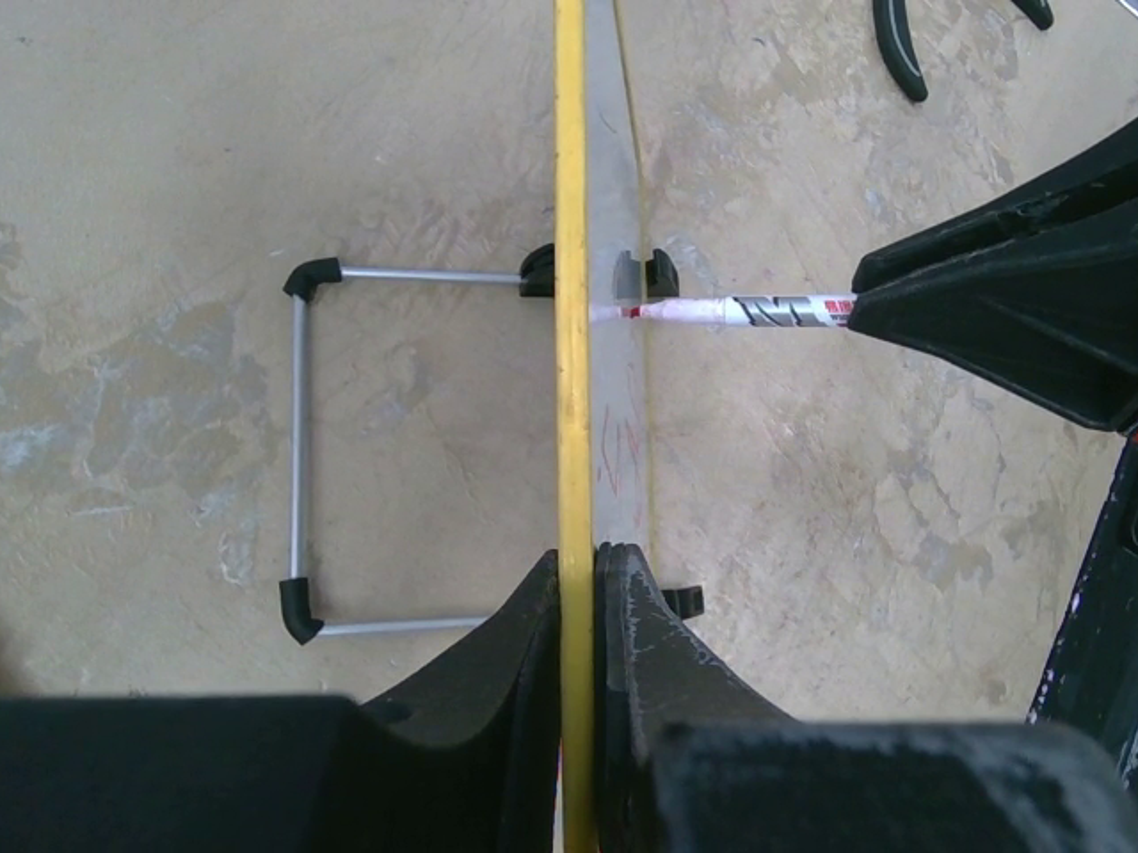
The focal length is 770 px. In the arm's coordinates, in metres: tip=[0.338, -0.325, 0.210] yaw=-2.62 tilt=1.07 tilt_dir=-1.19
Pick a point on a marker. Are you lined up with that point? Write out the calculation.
Marker: pixel (820, 311)
Going straight down, the gripper lands at: (508, 579)
Offset right in the picture ≈ 0.080 m
Offset up in the picture ≈ 0.079 m
Picture right, in the arm's axes = (cos(yaw), sin(yaw)) = (cos(-2.62), sin(-2.62)) = (-0.867, -0.498)
Picture up, in the arm's axes = (-sin(yaw), cos(yaw)) = (0.498, -0.867)
Move = offset right × picture right + offset up × picture up = 0.080 × (-0.867, -0.498) + 0.079 × (0.498, -0.867) = (-0.030, -0.108) m
New position = tip + move = (0.338, -0.325) + (-0.030, -0.108) = (0.308, -0.433) m
Distance to move = √((-0.030)² + (-0.108)²) = 0.112 m
Lined up (within 0.02 m)? 0.112 ≥ 0.02, so no
